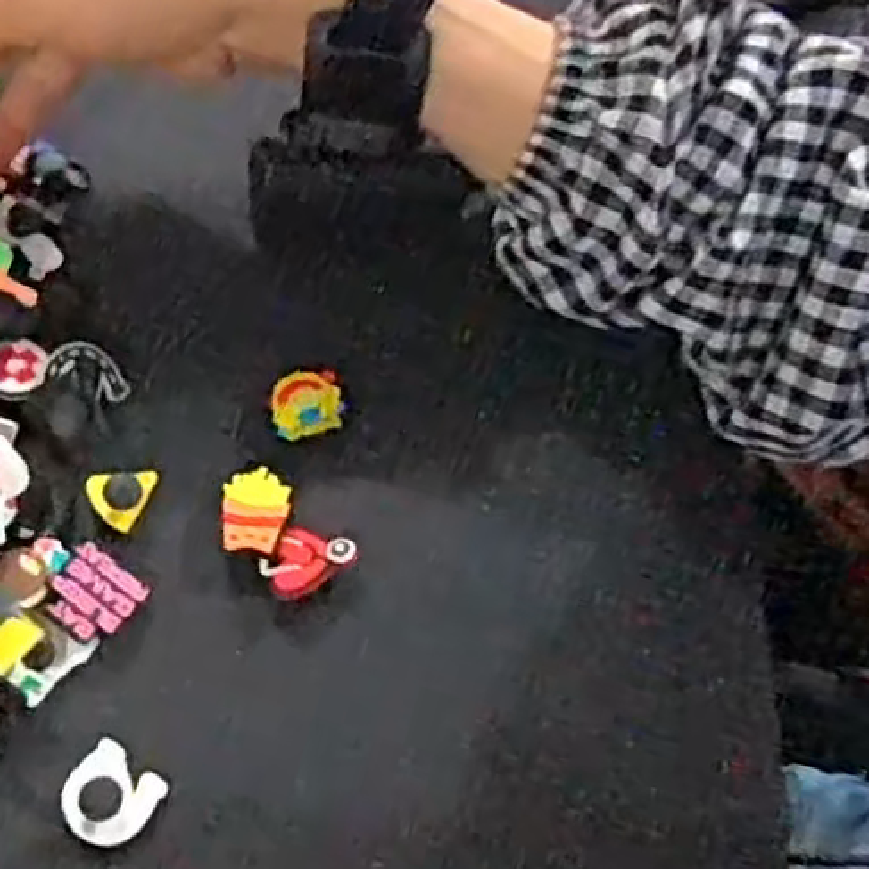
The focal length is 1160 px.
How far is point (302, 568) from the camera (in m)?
0.34
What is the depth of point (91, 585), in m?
0.33
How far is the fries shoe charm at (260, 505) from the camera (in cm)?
34.5
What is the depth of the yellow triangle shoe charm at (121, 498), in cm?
35.0
